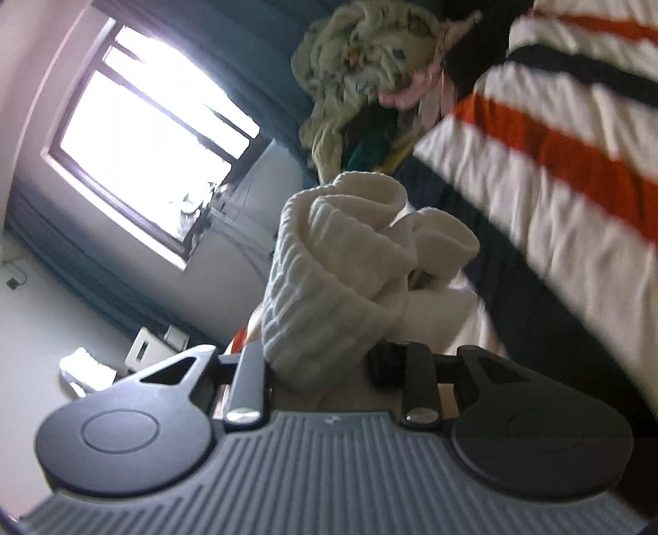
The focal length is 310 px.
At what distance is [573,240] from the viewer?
262 millimetres

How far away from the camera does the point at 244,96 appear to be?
1.381 m

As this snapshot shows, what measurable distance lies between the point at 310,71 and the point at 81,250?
1933 mm

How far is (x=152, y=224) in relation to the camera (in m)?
1.834

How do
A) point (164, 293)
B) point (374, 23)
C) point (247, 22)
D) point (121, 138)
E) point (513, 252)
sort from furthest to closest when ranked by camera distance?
point (164, 293)
point (121, 138)
point (247, 22)
point (374, 23)
point (513, 252)

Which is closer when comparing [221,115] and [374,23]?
[374,23]

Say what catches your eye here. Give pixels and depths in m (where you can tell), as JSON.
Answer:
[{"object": "bright window", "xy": [148, 119]}, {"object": "white ribbed garment", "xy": [341, 264]}, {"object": "striped blanket", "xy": [568, 173], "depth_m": 0.309}]

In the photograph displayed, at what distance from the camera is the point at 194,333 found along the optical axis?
1988 mm

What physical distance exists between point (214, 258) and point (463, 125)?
5.671 feet

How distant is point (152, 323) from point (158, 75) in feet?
5.501

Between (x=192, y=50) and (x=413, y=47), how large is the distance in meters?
1.121

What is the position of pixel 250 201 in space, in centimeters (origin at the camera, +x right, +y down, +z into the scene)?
(-49.2, -32.4, 171.3)

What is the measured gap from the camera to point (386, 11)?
36.88 inches

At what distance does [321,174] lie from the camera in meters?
1.302

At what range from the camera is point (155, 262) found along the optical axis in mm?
1837

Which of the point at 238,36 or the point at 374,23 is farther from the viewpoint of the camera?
the point at 238,36

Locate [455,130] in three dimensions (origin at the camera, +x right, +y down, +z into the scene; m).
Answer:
(0.237, -0.250, 0.537)

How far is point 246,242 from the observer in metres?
1.614
